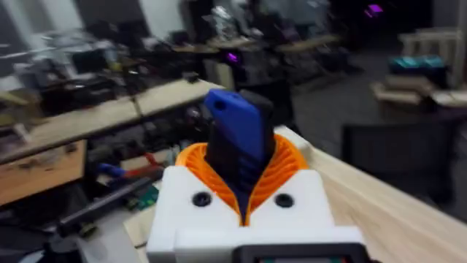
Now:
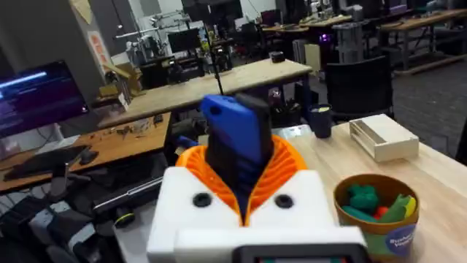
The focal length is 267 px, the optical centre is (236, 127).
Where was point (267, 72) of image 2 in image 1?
[184, 93]
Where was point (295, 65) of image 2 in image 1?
[210, 85]
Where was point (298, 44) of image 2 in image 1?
[210, 65]
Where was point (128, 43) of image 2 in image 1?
[19, 65]
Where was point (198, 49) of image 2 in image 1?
[106, 70]
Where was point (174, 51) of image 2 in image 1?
[78, 73]
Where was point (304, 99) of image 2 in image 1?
hidden
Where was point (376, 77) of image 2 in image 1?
[278, 94]
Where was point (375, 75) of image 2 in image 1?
[278, 92]
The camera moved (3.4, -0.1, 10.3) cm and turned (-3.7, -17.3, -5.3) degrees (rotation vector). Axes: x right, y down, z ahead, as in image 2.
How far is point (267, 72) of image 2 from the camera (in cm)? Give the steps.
In image 1: (184, 93)
Lens distortion: small
Corrected for the turn = (184, 93) rotated by (3.7, 17.3, 5.3) degrees = (269, 75)
Parallax in y = 75 - 72 = 3 px, too small to triangulate
Depth by eye: about 273.3 cm
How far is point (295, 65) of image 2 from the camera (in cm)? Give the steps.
In image 1: (210, 85)
Lens distortion: small
Corrected for the turn = (210, 85) rotated by (3.7, 17.3, 5.3) degrees = (297, 68)
Parallax in y = 68 - 65 = 3 px, too small to triangulate
Depth by eye: about 271.3 cm
